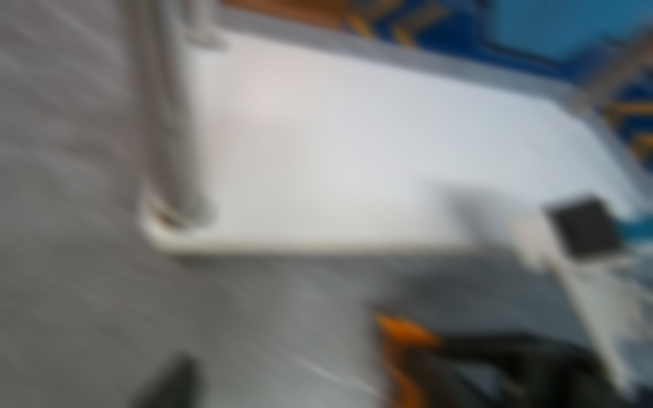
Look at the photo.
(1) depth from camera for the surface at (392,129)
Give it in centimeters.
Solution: 27.1
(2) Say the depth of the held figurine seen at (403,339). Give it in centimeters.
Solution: 22.6
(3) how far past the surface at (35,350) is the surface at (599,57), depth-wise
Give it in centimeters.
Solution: 50.2
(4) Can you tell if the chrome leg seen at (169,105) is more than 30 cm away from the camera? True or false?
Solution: false
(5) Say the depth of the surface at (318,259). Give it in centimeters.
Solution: 25.5
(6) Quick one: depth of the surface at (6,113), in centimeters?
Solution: 22.6
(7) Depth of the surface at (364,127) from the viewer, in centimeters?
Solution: 26.1
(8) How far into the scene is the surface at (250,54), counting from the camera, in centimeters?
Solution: 25.9
